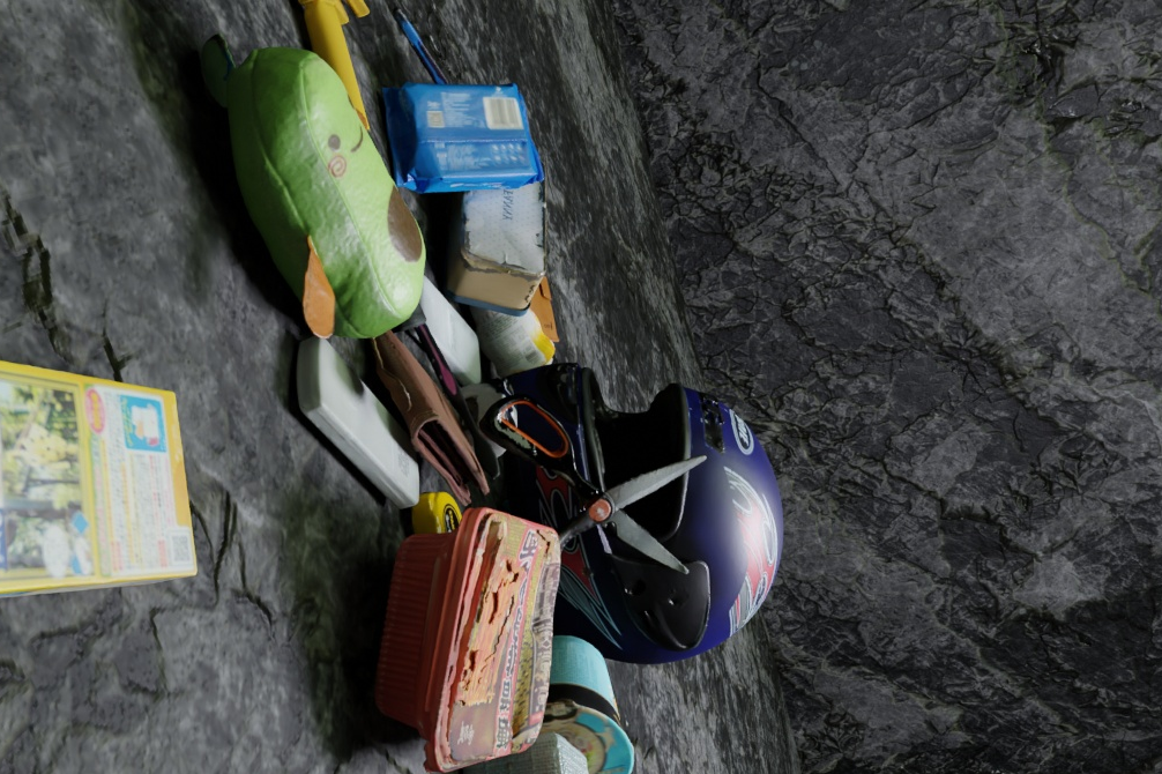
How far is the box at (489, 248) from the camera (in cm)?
100.4
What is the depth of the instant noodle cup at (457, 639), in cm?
71.4
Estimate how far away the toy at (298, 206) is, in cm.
67.2
